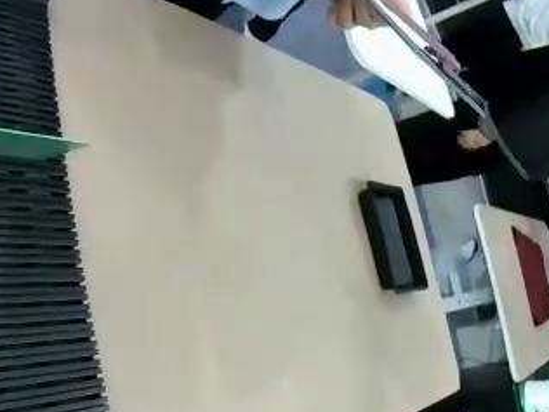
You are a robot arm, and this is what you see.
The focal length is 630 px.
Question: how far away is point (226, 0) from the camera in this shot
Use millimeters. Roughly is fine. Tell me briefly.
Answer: The estimated depth of point (226, 0) from the camera is 859 millimetres.

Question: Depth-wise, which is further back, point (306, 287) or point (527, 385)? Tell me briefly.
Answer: Of point (306, 287) and point (527, 385), the one sitting further away is point (527, 385).

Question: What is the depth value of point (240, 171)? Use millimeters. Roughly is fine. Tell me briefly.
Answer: From the lens, point (240, 171) is about 779 millimetres away.

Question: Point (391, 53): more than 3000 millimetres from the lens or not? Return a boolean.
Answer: false

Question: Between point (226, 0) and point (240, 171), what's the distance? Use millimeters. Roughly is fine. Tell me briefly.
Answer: The real-world distance between point (226, 0) and point (240, 171) is approximately 261 millimetres.

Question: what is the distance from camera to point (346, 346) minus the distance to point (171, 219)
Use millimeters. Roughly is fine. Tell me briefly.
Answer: Point (346, 346) is farther from the camera than point (171, 219) by 206 millimetres.

